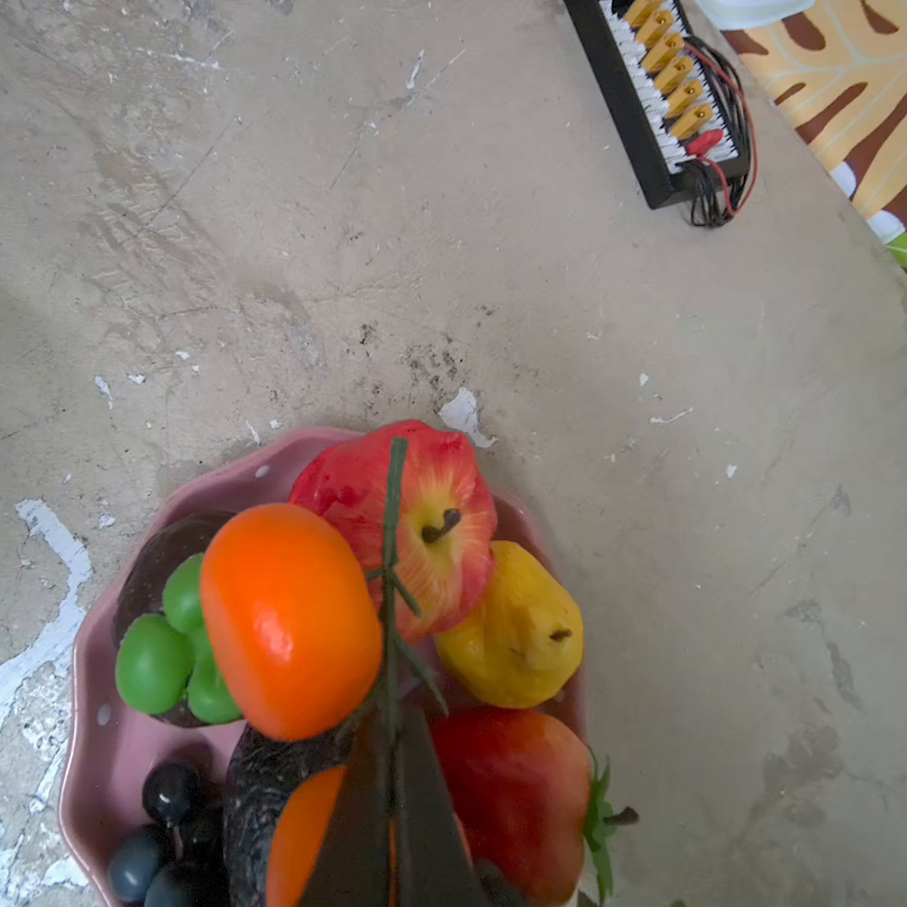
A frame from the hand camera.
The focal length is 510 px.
1. checking depth order, the orange at pixel 292,625 or the apple at pixel 449,512 nearer the camera?
the orange
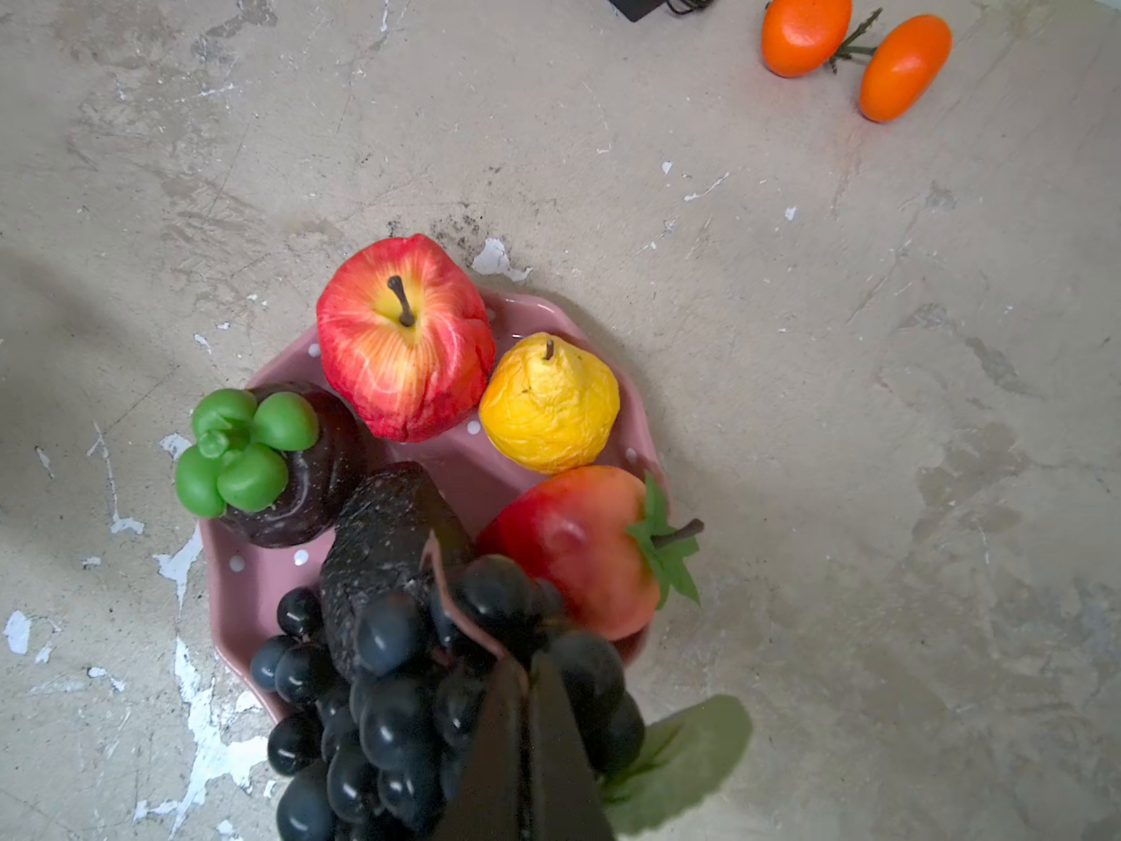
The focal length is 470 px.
2. checking depth order, the yellow lemon or the bowl nearer the camera?
the yellow lemon
